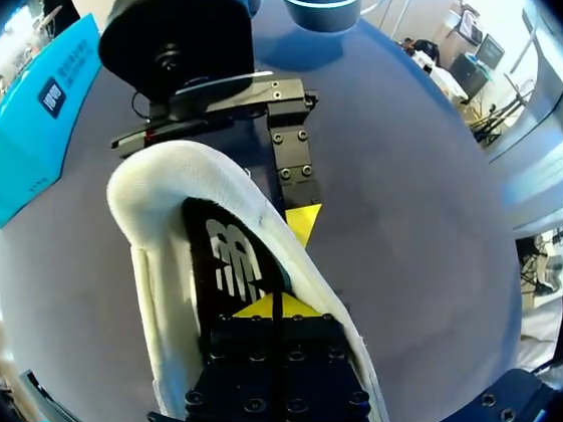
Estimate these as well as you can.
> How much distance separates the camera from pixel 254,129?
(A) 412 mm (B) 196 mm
(B) 196 mm
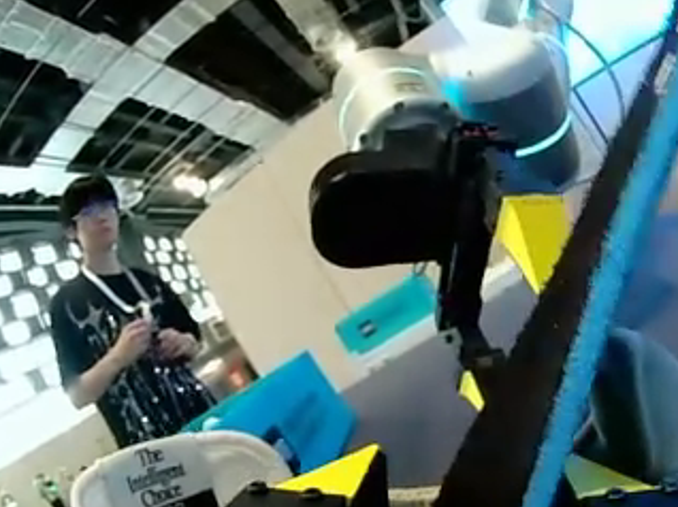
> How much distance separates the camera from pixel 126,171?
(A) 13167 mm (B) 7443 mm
(B) 7443 mm
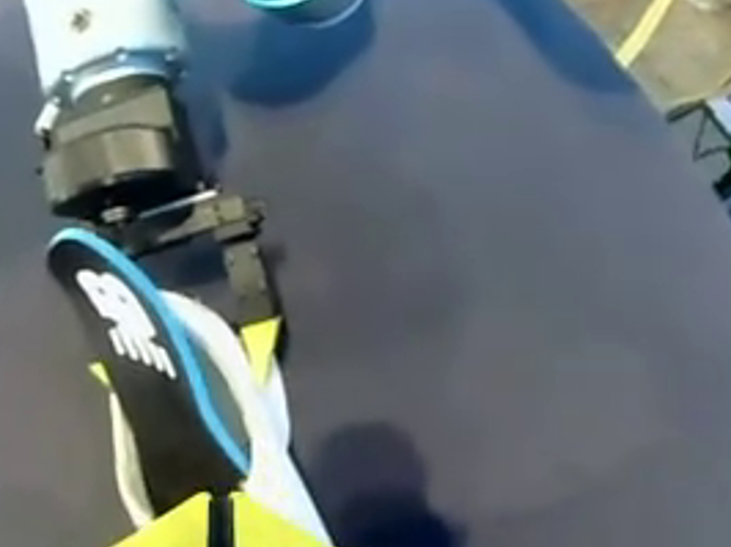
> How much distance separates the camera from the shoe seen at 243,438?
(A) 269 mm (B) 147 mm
(A) 269 mm
